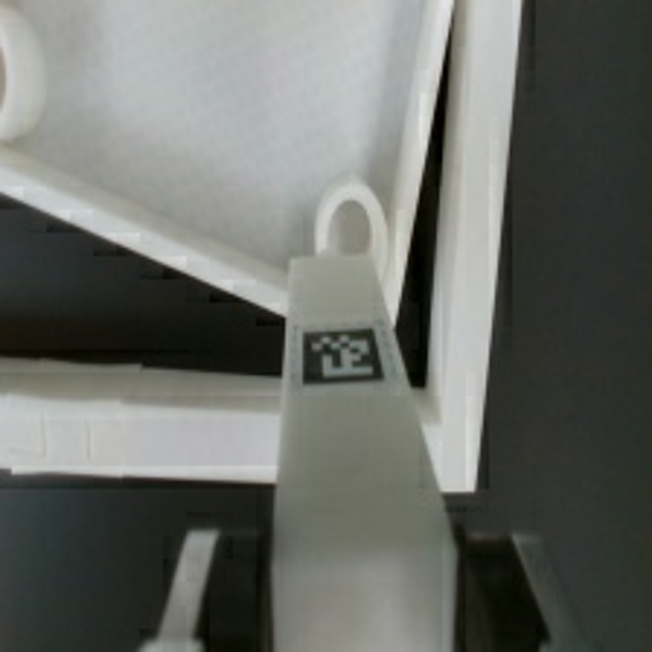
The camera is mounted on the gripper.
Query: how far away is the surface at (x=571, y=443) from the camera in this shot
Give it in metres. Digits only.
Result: 0.269
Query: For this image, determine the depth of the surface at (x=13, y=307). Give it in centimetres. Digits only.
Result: 23.3
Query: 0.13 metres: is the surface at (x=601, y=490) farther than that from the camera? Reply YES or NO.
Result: YES
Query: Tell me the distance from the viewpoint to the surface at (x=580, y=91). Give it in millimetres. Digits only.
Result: 240
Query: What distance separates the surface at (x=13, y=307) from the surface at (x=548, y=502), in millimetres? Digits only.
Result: 300
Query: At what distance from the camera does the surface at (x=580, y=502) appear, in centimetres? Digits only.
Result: 27.5
